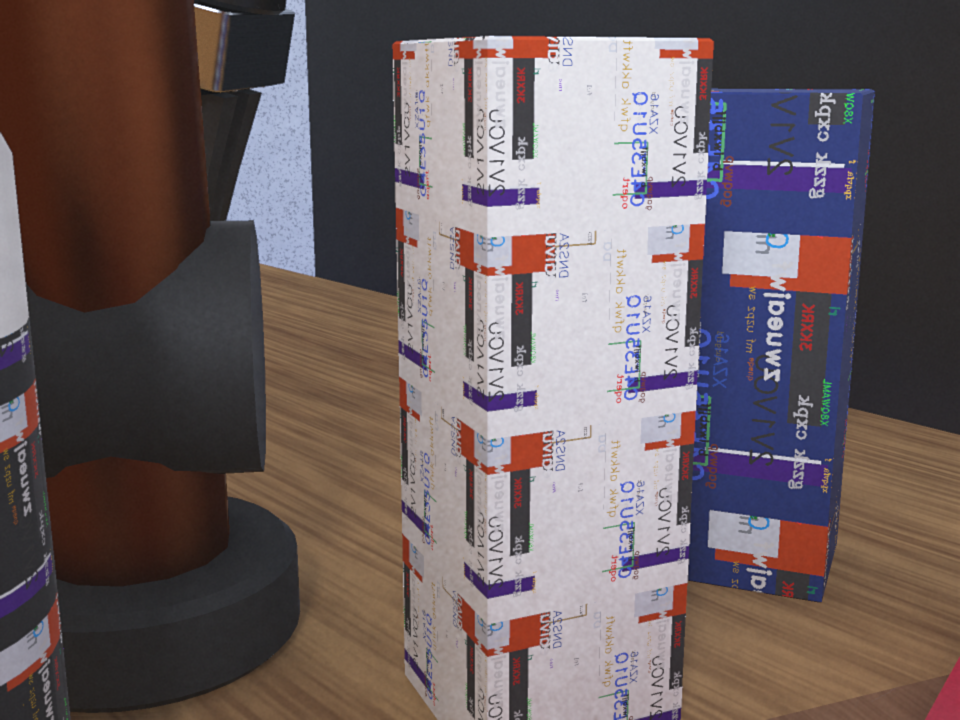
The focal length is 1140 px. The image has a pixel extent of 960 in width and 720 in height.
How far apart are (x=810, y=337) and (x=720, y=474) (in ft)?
0.215

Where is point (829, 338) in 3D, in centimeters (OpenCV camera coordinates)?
(12.9, -0.8, 42.0)

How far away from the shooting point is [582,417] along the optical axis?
1.028 ft

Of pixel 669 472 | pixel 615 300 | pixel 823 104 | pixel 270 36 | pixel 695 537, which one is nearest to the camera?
pixel 615 300

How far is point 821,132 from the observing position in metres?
0.405

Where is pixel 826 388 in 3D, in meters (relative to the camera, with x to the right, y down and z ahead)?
(0.129, 0.011, 0.425)

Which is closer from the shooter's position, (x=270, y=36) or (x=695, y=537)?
(x=695, y=537)

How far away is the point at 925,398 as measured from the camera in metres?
0.767

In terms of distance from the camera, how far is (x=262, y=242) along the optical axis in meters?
3.186

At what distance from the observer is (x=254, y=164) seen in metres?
3.134

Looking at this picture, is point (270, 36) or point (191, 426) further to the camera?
point (270, 36)

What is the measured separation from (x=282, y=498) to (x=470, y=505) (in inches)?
10.03

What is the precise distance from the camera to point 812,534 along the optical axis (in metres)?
0.440

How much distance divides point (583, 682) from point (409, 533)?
7.5cm

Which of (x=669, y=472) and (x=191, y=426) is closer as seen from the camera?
(x=669, y=472)

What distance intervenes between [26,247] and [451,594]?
0.550 ft

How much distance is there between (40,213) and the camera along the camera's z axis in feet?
1.126

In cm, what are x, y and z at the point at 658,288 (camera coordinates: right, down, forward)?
(4.9, -2.0, 31.4)

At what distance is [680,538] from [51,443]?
19.8 cm

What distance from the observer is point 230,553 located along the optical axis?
1.337 feet

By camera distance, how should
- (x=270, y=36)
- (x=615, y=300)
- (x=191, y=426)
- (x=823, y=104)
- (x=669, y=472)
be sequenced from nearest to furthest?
(x=615, y=300), (x=669, y=472), (x=191, y=426), (x=823, y=104), (x=270, y=36)

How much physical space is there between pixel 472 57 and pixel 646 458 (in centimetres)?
12.2

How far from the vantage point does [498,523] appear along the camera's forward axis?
310 millimetres
